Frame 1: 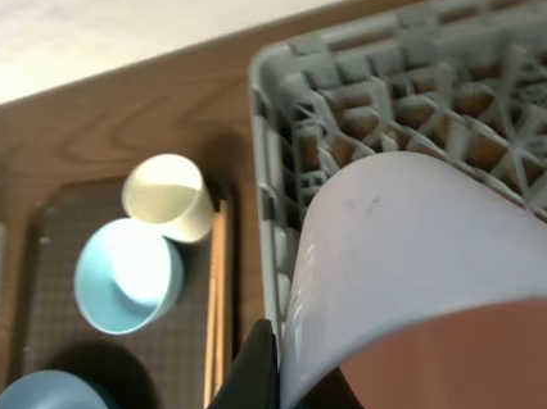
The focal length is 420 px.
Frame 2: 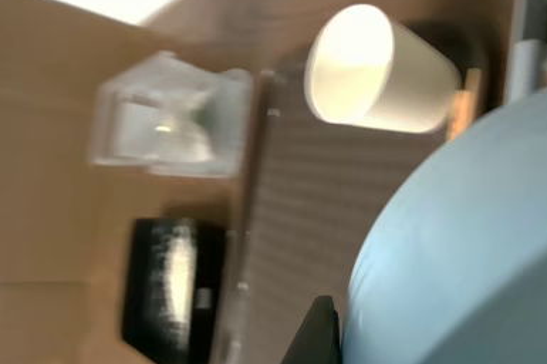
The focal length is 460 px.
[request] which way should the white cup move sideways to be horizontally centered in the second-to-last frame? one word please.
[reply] right
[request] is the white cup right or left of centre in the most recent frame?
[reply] right
